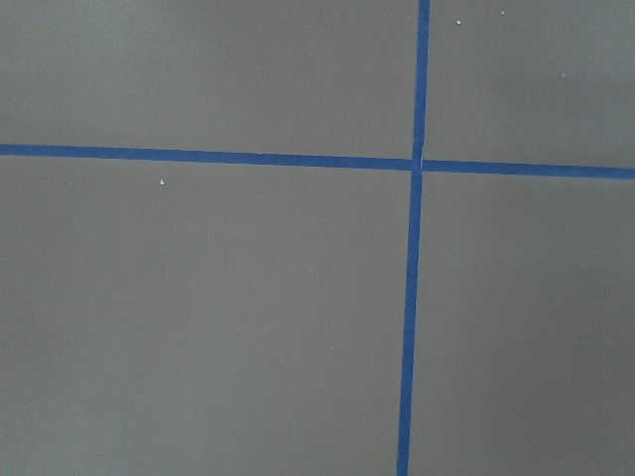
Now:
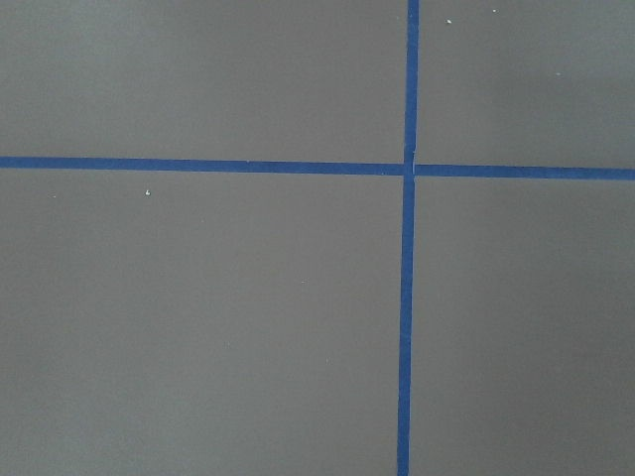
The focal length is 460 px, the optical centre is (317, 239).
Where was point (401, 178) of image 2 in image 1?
[409, 172]
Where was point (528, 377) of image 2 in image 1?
[529, 369]
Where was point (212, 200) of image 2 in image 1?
[224, 191]
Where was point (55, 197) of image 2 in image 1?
[70, 186]
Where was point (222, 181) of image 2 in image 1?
[235, 173]
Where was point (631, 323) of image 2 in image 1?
[629, 318]
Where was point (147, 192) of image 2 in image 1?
[161, 182]
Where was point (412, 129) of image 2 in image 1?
[420, 126]
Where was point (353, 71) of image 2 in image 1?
[364, 68]
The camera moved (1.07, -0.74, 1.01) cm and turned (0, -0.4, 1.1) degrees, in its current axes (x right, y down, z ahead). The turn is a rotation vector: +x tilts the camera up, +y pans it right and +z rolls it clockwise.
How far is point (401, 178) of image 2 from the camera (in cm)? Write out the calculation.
In image 1: (409, 172)
Lens distortion: small
Without the rotation = (409, 172) rotated by (0, 0.4, -1.1) degrees = (411, 170)
Disparity in x = 411 - 401 = 10 px
Pixels from centre = 411 - 317 = 94 px
Depth = (focal length * move right - pixels from centre * move ahead) / disparity = (460 * 1.07 - 94 * 1.01) / 10 = (492.2 - 94.94) / 10 = 397.26 / 10 = 39.7 cm
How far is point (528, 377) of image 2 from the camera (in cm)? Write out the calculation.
In image 1: (529, 369)
Lens distortion: small
Without the rotation = (529, 369) rotated by (0, 0.4, -1.1) degrees = (535, 365)
Disparity in y = 365 - 377 = -12 px
Pixels from centre = 365 - 239 = 126 px
Depth = (focal length * move down - pixels from centre * move ahead) / disparity = (460 * (-0.74) - 126 * 1.01) / (-12) = (-340.4 - 127.26) / (-12) = -467.66 / (-12) = 39.0 cm
